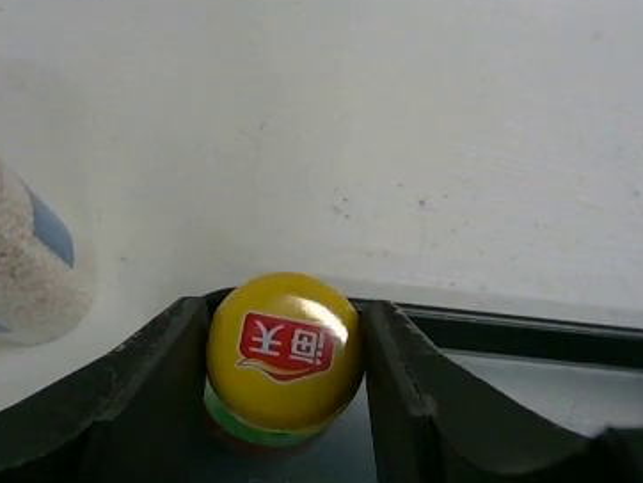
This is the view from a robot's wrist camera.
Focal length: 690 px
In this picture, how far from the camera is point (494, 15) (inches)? approx. 15.4 inches
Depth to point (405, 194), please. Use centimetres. approx. 35.9 centimetres
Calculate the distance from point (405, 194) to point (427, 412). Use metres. approx. 0.279 metres
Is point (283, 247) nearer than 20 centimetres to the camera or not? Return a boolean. false
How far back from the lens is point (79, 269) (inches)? approx. 12.2 inches
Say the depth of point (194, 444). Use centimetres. approx. 31.7 centimetres
